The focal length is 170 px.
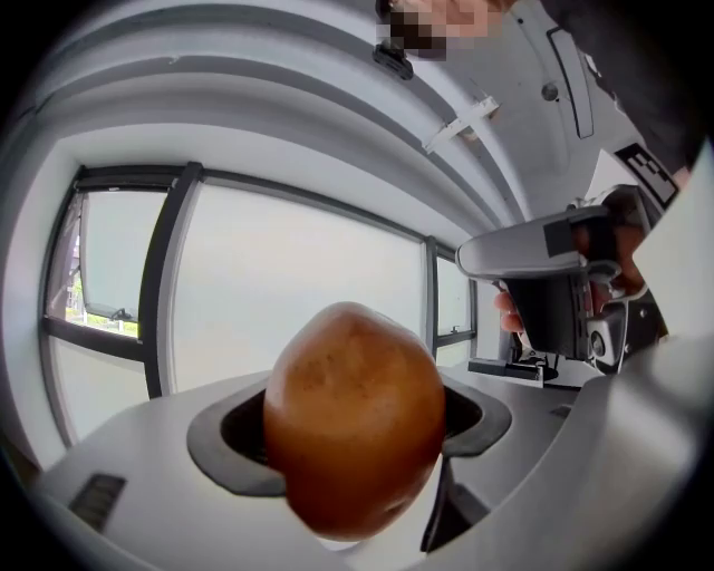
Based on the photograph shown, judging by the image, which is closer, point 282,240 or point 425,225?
point 282,240

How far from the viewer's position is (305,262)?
850mm

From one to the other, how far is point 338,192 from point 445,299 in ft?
4.149

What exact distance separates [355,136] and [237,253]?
80.2 cm

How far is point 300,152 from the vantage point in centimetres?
55.6

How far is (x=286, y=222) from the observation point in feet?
2.654

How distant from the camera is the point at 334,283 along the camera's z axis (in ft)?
3.045

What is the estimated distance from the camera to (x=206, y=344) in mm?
573

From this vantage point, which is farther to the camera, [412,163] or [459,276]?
[459,276]

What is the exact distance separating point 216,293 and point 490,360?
1.592 meters

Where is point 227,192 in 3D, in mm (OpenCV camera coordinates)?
(-655, -475, 649)

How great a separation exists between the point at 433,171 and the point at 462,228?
48.7cm

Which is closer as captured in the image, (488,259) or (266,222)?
(488,259)

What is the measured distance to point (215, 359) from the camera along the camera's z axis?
58.6cm

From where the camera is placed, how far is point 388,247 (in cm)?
117.3

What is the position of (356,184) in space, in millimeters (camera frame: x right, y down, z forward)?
(-10, -512, 762)

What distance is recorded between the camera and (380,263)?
1119 millimetres
